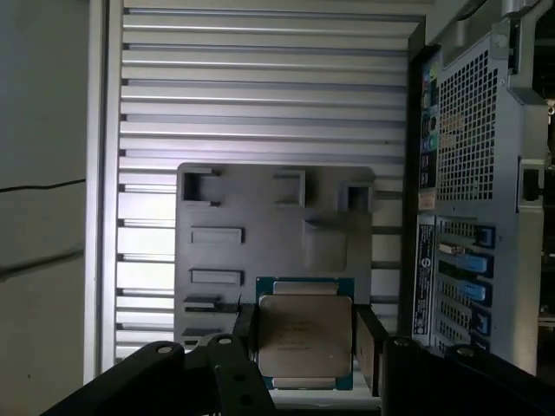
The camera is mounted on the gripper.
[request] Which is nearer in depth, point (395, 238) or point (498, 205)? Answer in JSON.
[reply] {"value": "point (498, 205)"}
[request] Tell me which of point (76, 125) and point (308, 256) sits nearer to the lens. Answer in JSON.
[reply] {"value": "point (308, 256)"}
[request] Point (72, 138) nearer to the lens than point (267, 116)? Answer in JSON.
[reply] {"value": false}
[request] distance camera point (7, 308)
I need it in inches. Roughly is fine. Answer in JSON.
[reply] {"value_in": 49}
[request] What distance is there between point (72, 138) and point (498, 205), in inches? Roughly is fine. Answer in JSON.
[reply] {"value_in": 54}
